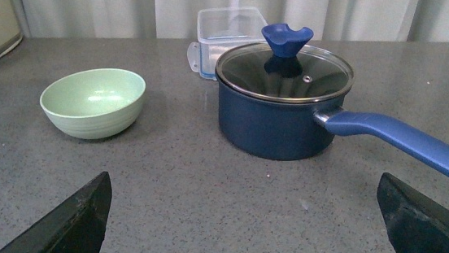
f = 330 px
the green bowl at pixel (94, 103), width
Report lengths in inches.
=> I'd say 5.0 inches.
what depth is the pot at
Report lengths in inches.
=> I'd estimate 13.7 inches.
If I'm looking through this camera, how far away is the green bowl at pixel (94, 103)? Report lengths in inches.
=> 19.2 inches, roughly.
